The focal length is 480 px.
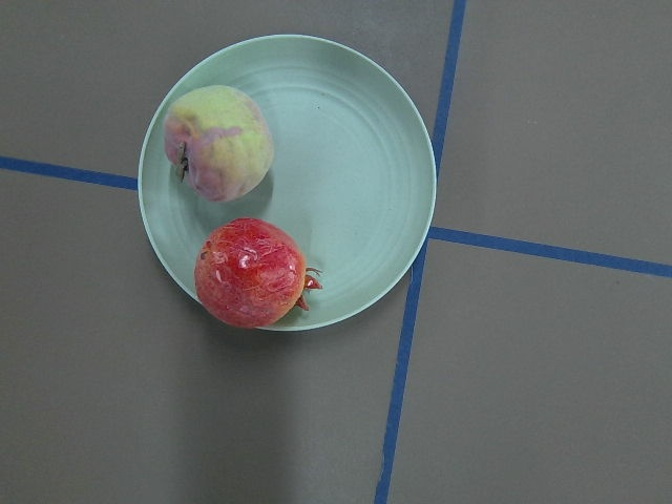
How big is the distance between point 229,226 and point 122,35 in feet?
0.68

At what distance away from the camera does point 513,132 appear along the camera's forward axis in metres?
0.41

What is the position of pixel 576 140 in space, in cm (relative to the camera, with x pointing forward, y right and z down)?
(40.9, 20.4, -9.3)

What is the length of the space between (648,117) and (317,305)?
1.059 ft

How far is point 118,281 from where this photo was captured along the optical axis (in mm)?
398

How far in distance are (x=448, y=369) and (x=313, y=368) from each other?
0.11 metres

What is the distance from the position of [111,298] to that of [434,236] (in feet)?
0.89

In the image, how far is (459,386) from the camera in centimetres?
39.9

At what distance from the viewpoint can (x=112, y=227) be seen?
400 millimetres

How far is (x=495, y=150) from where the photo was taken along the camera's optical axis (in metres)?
0.41

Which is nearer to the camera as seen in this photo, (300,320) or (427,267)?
(300,320)

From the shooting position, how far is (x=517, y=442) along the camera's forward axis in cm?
39.8

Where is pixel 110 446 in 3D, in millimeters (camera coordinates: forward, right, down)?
(392, -183, 160)

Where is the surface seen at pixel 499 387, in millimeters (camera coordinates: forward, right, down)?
(400, 134, 114)

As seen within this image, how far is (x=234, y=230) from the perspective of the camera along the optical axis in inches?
13.06

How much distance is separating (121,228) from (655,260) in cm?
44.7

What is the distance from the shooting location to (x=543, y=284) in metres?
0.40

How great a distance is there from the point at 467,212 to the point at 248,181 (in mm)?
183

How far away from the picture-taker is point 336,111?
40.1 centimetres

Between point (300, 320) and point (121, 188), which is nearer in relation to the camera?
point (300, 320)
